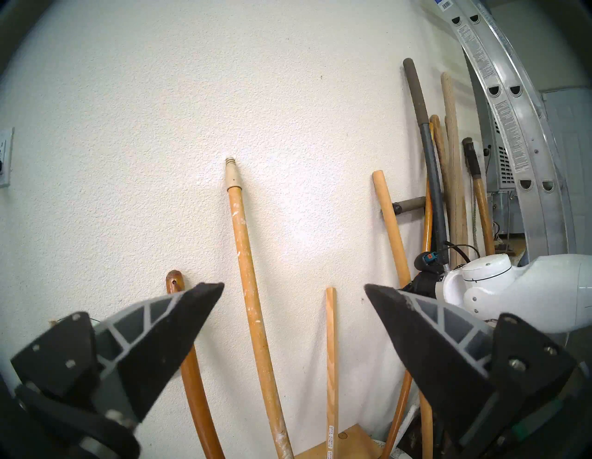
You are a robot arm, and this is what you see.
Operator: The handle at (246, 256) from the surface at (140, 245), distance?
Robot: 20.0 centimeters
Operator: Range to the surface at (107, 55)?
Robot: 32.6 centimeters
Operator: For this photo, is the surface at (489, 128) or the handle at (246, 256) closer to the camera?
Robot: the handle at (246, 256)
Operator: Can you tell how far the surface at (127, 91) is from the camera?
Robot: 35.4 centimeters
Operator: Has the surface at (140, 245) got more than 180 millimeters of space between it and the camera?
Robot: yes
